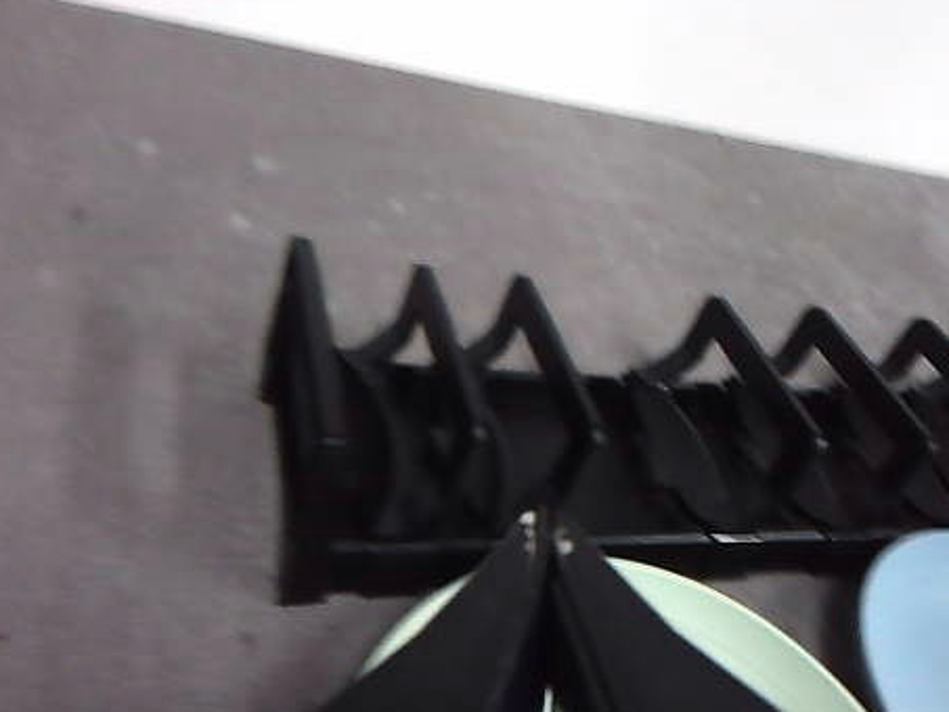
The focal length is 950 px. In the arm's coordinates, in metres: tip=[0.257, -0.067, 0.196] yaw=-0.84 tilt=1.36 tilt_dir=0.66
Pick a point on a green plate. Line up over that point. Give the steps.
Green plate: at (730, 639)
Going straight down, the gripper lands: below the image
Gap right in the image ≈ 0.128 m
Gap up in the image ≈ 0.156 m
Image right, in the arm's axes = (cos(yaw), sin(yaw)) = (cos(-0.84), sin(-0.84)) = (0.667, -0.745)
Image up, in the arm's axes = (-sin(yaw), cos(yaw)) = (0.745, 0.667)
Move = gap right × image right + gap up × image up = 0.128 × (0.667, -0.745) + 0.156 × (0.745, 0.667) = (0.202, 0.009) m
Goal = tip + move = (0.257, -0.067) + (0.202, 0.009) = (0.459, -0.058) m
Length of the move = √(0.202² + 0.009²) = 0.202 m
Lined up to begin with (within 0.02 m)? 0.202 ≥ 0.02, so no
